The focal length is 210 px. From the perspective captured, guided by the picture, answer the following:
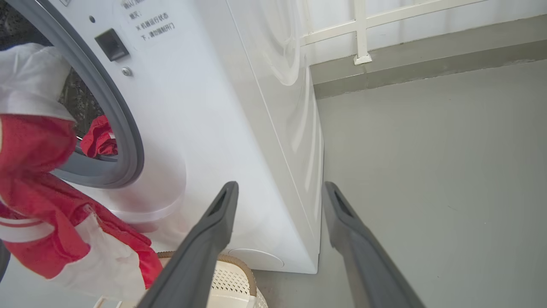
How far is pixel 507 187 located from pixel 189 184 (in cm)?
62.5

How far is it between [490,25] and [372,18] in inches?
19.14

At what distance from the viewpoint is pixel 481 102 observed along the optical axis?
61.8 cm

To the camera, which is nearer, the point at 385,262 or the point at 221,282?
the point at 385,262

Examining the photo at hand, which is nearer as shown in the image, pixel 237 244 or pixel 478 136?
pixel 237 244

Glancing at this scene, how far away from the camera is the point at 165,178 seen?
297 mm

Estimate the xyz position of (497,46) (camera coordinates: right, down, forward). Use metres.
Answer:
(0.780, -0.369, 0.692)

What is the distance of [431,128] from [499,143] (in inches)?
6.03

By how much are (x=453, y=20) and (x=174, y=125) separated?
1.18 m

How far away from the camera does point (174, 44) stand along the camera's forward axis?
14.7 cm

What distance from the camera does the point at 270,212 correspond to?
27.7cm

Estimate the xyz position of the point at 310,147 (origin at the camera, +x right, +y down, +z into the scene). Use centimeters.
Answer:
(7.8, -1.0, 45.0)

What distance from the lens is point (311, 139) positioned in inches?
18.47

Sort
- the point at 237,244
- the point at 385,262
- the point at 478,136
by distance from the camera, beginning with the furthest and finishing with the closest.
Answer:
the point at 478,136, the point at 237,244, the point at 385,262

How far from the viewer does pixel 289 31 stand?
0.37m

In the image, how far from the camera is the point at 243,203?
0.899 ft

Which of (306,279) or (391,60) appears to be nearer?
(306,279)

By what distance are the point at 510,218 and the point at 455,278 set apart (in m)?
0.17

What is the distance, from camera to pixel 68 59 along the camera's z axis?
0.615 feet

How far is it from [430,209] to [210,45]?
52.9 centimetres

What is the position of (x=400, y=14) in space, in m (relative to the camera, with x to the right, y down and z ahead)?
(0.497, -0.544, 0.808)

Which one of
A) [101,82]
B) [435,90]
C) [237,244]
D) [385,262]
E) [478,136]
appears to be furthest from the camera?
[435,90]

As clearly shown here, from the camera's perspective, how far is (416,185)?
0.50m
